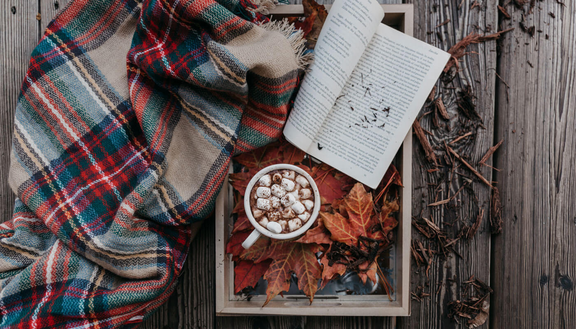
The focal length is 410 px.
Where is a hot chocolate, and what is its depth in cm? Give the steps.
Position in the image: (282, 201)
Edge pixels: (257, 221), (307, 179)
Apparent size = √((307 - 257)² + (221 - 179)²) = 65 px
Physical size ≈ 7.9 cm
Depth = focal length · physical size / apparent size = 410 · 7.9 / 65 = 49.8 cm
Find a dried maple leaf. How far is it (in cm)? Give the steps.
Position in the image: (270, 155)
Edge pixels: (234, 160), (303, 151)
Apparent size = √((303 - 234)² + (160 - 151)²) = 70 px
Physical size ≈ 9.6 cm
Depth = focal length · physical size / apparent size = 410 · 9.6 / 70 = 56.2 cm
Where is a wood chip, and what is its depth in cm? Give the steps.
Position in the image: (465, 42)
Edge pixels: (444, 67), (513, 27)
Apparent size = √((513 - 444)² + (67 - 27)²) = 80 px
Physical size ≈ 11.5 cm
Depth = focal length · physical size / apparent size = 410 · 11.5 / 80 = 58.9 cm
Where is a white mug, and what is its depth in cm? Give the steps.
Position in the image: (263, 230)
Edge pixels: (243, 247), (307, 173)
Apparent size = √((307 - 243)² + (247 - 173)²) = 98 px
Physical size ≈ 11.8 cm
Depth = focal length · physical size / apparent size = 410 · 11.8 / 98 = 49.4 cm
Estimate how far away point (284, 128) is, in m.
0.554
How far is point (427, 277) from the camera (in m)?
0.593
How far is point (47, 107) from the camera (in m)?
0.531
